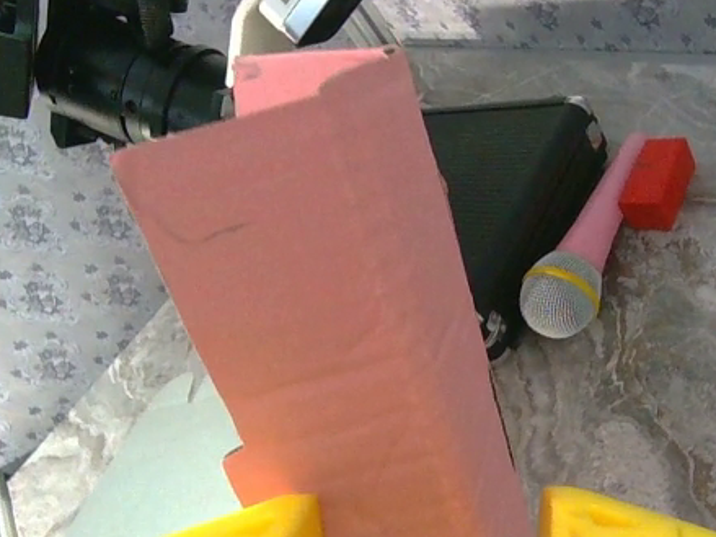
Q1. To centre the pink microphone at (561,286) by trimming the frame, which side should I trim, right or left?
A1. left

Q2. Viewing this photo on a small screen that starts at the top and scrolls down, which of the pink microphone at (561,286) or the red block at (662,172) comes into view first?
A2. the red block

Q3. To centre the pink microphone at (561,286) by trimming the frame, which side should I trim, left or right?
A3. left

